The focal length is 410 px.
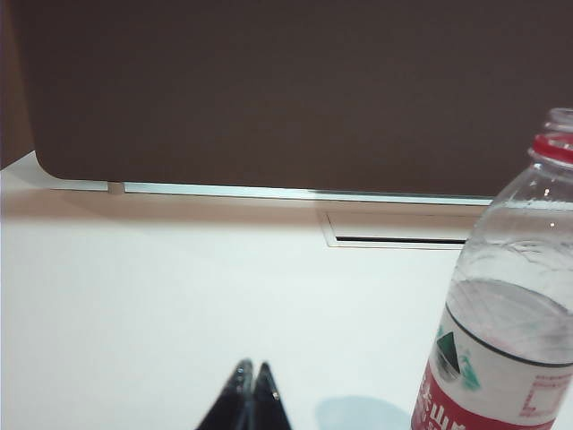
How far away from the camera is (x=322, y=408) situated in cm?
29.5

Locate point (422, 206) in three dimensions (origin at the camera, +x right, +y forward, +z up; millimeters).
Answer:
(210, 666, 16)

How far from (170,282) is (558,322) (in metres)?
0.348

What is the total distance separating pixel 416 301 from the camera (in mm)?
424

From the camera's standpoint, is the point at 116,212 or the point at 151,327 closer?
the point at 151,327

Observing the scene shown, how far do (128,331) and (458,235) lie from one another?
44.3cm

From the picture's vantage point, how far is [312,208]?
625mm

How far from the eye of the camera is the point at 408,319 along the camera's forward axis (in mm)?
396

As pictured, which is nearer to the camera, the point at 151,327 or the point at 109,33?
the point at 151,327

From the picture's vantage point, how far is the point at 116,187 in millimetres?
614

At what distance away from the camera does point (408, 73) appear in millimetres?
557

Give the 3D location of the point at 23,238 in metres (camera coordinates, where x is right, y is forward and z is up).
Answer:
(-0.317, 0.479, -0.027)

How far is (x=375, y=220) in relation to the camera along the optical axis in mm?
600

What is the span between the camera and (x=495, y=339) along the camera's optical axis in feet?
0.585

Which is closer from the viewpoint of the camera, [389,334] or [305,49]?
[389,334]

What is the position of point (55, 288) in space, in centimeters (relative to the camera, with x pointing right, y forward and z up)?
(-23.3, 39.9, -7.0)

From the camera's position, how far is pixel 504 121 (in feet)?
1.982

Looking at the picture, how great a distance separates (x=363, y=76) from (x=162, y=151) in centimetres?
30.3

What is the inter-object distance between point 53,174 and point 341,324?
47.7 centimetres

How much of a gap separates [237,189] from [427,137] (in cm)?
30.0

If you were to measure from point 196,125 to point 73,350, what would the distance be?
341 millimetres
